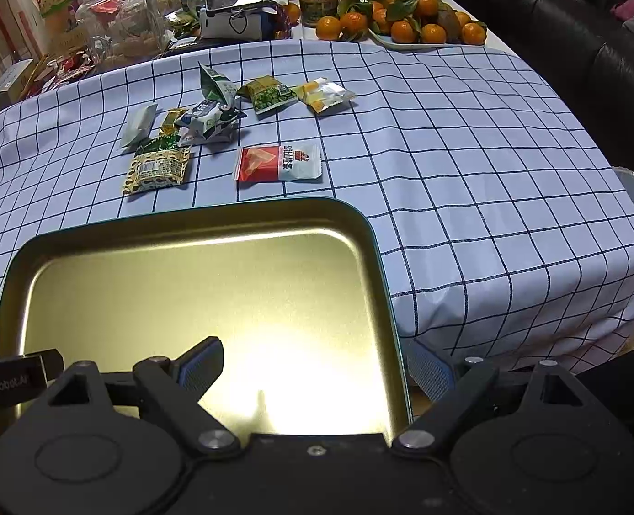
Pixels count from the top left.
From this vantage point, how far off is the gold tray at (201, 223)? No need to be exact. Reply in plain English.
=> The gold tray at (201, 223) sits about 248 millimeters away.
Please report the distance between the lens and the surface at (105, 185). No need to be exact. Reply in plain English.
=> Looks like 316 millimeters.
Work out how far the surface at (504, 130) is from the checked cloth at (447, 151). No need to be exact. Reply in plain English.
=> Estimated: 95 millimeters.
